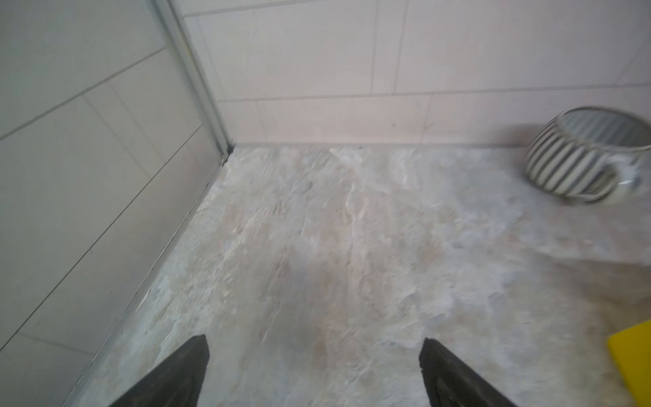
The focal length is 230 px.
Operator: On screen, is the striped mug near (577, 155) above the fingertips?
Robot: Yes.
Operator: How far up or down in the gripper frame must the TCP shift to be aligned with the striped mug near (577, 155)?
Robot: 2.8 cm up.
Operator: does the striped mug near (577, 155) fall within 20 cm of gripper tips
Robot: No.
